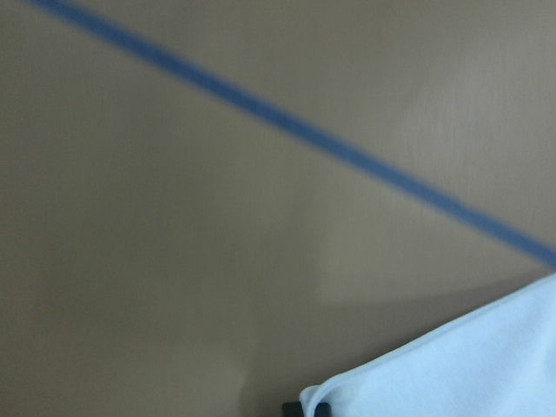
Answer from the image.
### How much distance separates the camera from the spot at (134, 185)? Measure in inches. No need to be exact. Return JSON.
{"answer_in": 8}

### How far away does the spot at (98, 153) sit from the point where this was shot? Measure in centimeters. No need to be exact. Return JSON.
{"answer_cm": 20}

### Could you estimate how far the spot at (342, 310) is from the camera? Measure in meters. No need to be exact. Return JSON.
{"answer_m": 0.20}

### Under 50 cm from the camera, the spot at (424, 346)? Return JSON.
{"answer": true}

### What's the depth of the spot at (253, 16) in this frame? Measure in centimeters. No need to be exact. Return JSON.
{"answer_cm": 22}

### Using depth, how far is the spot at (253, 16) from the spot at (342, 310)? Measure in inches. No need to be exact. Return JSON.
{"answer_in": 6}

